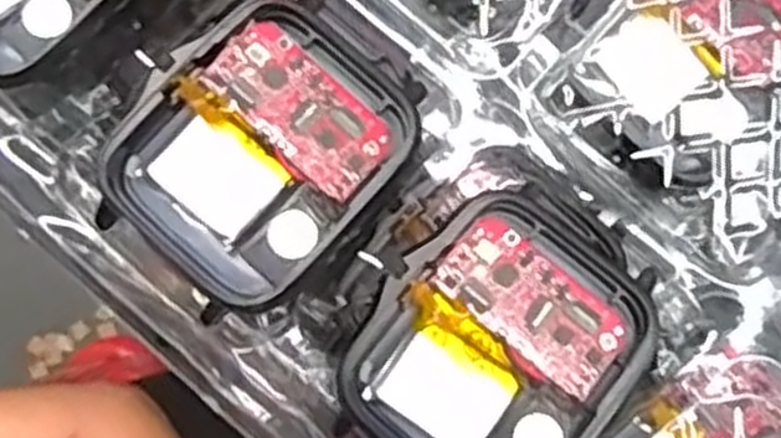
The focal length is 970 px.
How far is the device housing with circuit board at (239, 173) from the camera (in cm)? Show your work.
Endpoints: (348, 43), (163, 257)
Real size ~ 4.4 cm
Size in pixels = sqrt((348 - 163)**2 + (257 - 43)**2) = 283 px
Distance from the camera = focal length * real size / size in pixels = 970 * 4.4 / 283 = 15.1 cm
